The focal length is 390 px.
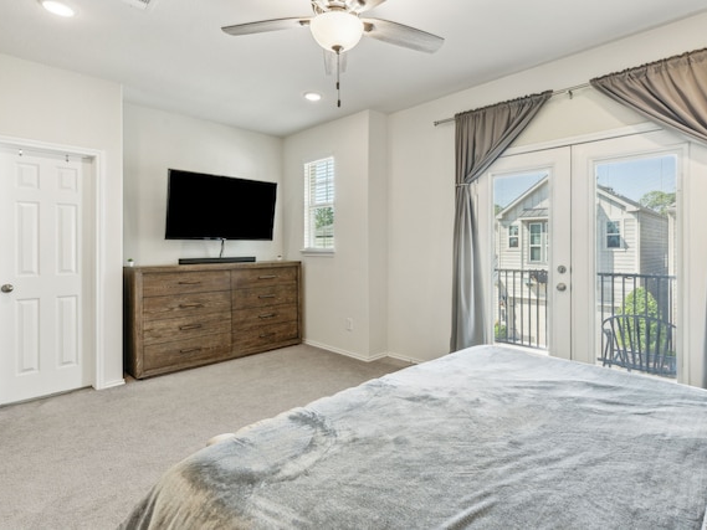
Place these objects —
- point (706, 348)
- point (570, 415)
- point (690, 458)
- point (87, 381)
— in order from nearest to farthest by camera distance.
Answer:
point (690, 458)
point (570, 415)
point (706, 348)
point (87, 381)

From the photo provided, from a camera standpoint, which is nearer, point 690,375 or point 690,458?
point 690,458

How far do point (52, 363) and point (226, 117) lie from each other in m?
2.93

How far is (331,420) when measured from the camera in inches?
49.8

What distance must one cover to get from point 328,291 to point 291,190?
58.0 inches

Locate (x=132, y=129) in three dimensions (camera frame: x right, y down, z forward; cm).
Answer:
(-225, -138, 405)

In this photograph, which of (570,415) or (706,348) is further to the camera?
(706,348)

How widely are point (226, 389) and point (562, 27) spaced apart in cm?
371

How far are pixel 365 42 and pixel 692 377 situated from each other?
3.15m

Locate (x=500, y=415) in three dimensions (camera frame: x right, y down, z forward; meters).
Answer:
(0.49, 0.50, 1.32)

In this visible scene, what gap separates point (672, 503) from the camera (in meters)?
0.85

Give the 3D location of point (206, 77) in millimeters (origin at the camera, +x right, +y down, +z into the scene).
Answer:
(-1246, -1597, 3381)

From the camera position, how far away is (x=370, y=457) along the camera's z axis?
1043 millimetres

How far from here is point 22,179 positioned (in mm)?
3133

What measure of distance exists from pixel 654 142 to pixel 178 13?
318 centimetres

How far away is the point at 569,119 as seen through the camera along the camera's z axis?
299 centimetres

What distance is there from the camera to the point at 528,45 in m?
2.83

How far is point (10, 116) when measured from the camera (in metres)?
2.99

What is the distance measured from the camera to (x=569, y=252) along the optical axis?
3.01 meters

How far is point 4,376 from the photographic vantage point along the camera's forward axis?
3.09m

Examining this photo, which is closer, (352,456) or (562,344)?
(352,456)

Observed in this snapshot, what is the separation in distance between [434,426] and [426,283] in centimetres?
285

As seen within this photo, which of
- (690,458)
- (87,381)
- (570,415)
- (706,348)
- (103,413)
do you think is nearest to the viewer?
(690,458)
